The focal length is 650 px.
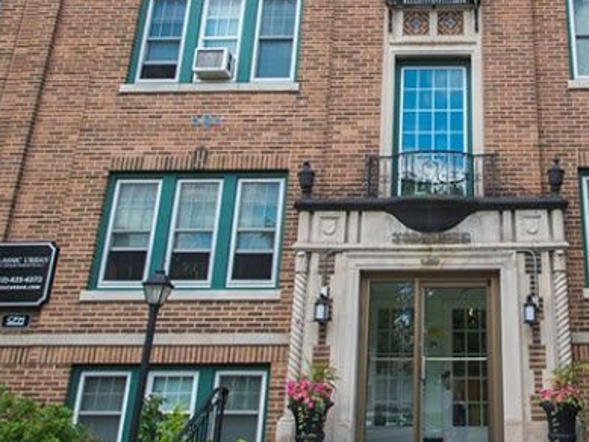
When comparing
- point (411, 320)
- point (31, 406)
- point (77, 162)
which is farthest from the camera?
point (77, 162)

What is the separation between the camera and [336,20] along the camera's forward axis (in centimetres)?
1199

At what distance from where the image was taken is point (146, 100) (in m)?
12.7

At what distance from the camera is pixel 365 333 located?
10.3m

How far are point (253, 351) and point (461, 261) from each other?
11.8 ft

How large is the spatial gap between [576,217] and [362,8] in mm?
5543

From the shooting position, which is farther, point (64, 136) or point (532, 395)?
point (64, 136)

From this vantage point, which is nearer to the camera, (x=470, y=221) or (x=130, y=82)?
(x=470, y=221)

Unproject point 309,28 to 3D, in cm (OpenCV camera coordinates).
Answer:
(33, -367, 1233)

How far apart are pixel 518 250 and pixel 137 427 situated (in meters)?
5.71

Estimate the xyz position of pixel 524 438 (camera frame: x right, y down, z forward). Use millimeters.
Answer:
(3296, 3123, 9043)

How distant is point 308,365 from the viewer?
10134mm

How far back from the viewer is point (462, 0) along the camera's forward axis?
1143 centimetres

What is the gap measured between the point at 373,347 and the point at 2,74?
28.4 feet

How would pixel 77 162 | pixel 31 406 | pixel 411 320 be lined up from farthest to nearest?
pixel 77 162, pixel 411 320, pixel 31 406

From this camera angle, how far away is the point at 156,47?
43.3 feet

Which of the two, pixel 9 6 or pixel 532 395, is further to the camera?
pixel 9 6

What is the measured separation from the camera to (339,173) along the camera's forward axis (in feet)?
36.5

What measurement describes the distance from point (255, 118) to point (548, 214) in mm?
5507

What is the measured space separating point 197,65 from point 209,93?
0.58 m

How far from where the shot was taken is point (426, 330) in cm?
1021

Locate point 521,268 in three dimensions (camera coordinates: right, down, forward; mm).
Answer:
(3532, 766, 9678)

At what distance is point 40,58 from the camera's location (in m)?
13.4
